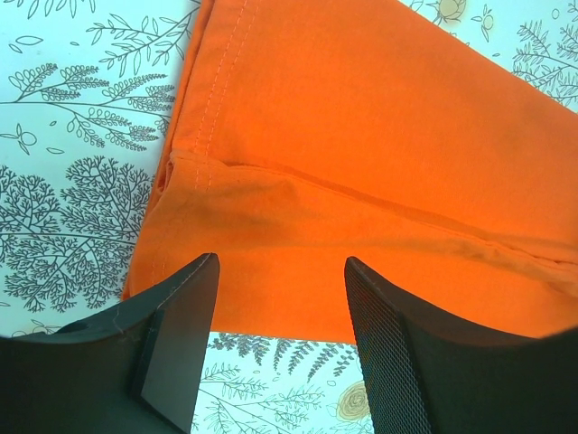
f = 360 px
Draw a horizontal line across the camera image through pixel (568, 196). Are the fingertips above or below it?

Below

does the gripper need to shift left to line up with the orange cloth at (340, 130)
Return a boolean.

False

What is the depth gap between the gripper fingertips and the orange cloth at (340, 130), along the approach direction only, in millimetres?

82

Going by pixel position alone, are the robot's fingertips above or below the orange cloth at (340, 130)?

Below

